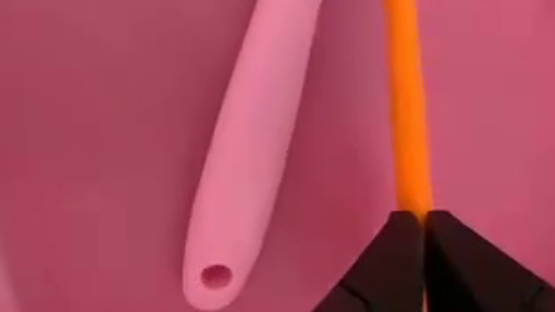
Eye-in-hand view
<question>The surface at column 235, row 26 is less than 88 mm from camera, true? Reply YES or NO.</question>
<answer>NO</answer>
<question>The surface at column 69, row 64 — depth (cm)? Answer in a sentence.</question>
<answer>The surface at column 69, row 64 lies at roughly 12.5 cm from the camera.</answer>
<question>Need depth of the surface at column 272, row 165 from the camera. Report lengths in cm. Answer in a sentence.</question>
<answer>Along the camera's viewing axis, the surface at column 272, row 165 is 13.2 cm out.</answer>
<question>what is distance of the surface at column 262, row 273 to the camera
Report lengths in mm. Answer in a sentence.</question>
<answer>The estimated depth of the surface at column 262, row 273 from the camera is 147 mm.</answer>
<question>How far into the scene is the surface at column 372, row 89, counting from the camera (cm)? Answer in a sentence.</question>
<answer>Measured from the camera, the surface at column 372, row 89 is 13.5 cm away.</answer>
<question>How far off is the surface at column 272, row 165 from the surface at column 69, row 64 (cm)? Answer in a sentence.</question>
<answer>The 3D distance between the surface at column 69, row 64 and the surface at column 272, row 165 comes to 4.6 cm.</answer>
